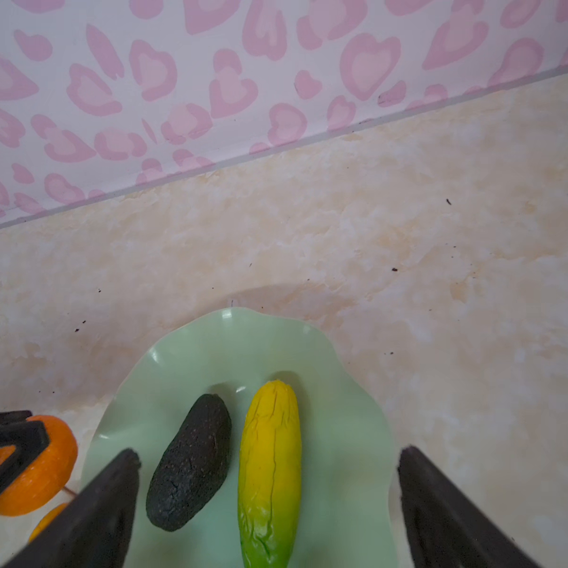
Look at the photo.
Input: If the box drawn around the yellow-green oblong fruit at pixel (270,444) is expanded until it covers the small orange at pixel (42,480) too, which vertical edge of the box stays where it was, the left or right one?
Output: Right.
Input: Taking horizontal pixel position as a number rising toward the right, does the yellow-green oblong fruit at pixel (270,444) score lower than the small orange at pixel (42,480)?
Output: No.
